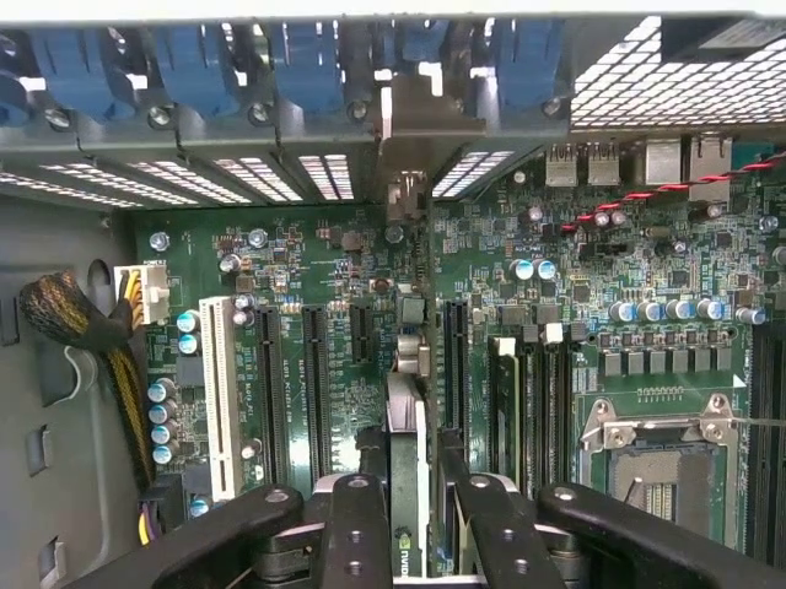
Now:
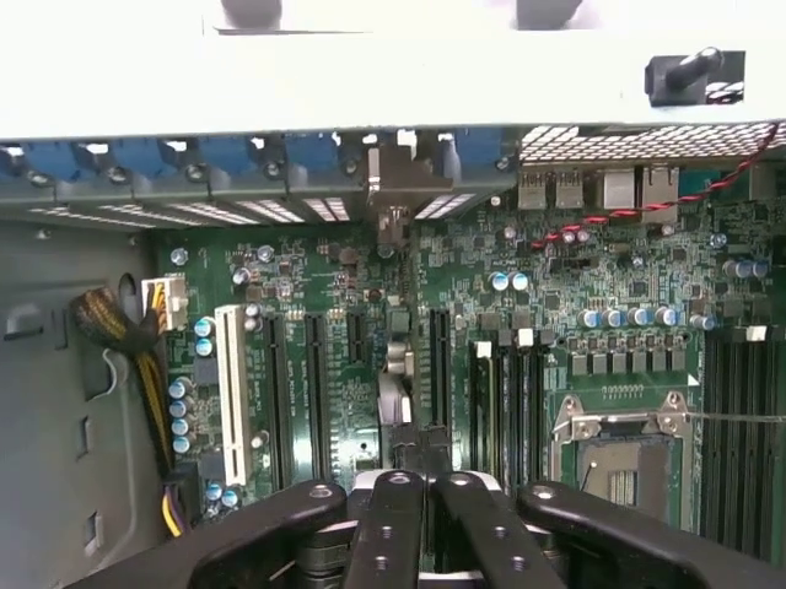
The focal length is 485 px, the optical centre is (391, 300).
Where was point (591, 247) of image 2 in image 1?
[625, 231]
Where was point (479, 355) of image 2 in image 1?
[501, 352]
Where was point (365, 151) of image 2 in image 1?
[377, 90]
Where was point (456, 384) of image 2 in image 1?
[473, 386]
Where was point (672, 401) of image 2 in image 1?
[715, 405]
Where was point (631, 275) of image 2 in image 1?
[671, 263]
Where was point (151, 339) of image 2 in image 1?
[122, 333]
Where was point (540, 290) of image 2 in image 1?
[568, 279]
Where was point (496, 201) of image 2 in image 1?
[520, 178]
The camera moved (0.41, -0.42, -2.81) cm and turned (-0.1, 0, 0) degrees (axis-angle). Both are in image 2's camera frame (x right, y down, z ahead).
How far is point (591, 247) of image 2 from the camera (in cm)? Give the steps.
Match in image 1: (625, 231)
Lens distortion: small
Corrected for the turn = (625, 231) rotated by (0.1, 0, 0) degrees = (625, 230)
Disparity in x = 625 - 591 = 34 px
Pixels from centre = 625 - 391 = 234 px
Depth = (focal length · move right - pixels from centre · move ahead) / disparity = (485 · 0.41 - 234 · (-2.81)) / 34 = (198.85 - (-657.54)) / 34 = 856.39 / 34 = 25.2 cm
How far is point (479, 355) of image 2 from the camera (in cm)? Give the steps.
Match in image 1: (501, 352)
Lens distortion: small
Corrected for the turn = (501, 352) rotated by (0.1, 0, 0) degrees = (501, 351)
Disparity in x = 501 - 479 = 22 px
Pixels from centre = 501 - 391 = 110 px
Depth = (focal length · move right - pixels from centre · move ahead) / disparity = (485 · 0.41 - 110 · (-2.81)) / 22 = (198.85 - (-309.1)) / 22 = 507.95 / 22 = 23.1 cm
